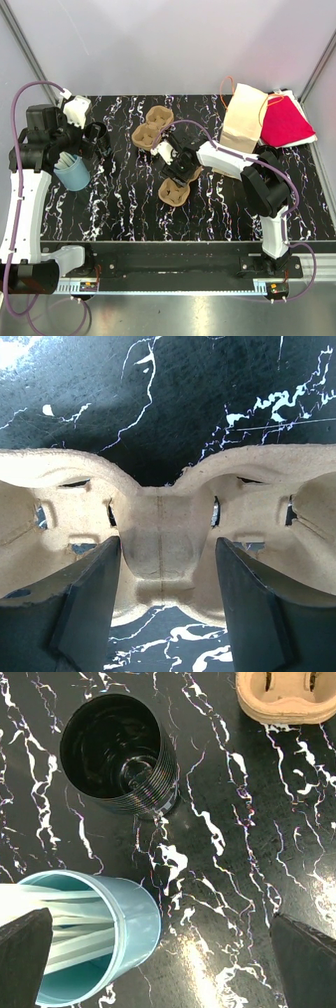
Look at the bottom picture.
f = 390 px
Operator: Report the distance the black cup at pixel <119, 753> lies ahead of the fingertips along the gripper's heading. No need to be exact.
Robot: Approximately 26 cm.
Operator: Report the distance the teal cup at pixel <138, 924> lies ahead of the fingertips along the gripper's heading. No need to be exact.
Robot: Approximately 11 cm.
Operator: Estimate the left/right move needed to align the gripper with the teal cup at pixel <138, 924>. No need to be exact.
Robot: My estimate is 2 cm left.
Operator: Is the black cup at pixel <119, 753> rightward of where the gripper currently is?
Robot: nope
